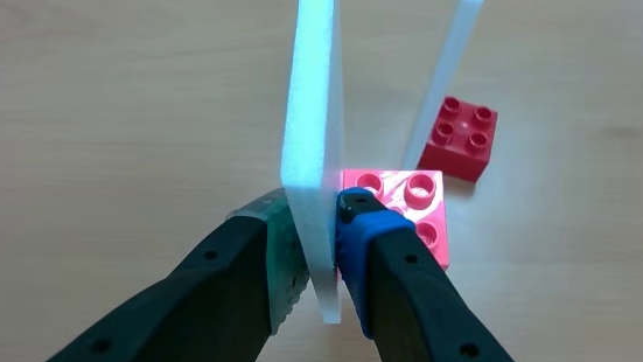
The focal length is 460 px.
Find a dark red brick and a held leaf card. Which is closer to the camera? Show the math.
Dark red brick: pixel (458, 134), depth ≈ 21.9 cm
Held leaf card: pixel (314, 79), depth ≈ 7.7 cm
Comparison: 7.7 < 21.9
Closer to the camera: held leaf card
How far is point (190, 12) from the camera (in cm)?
27.8
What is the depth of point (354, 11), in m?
0.288
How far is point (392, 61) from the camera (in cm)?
26.8
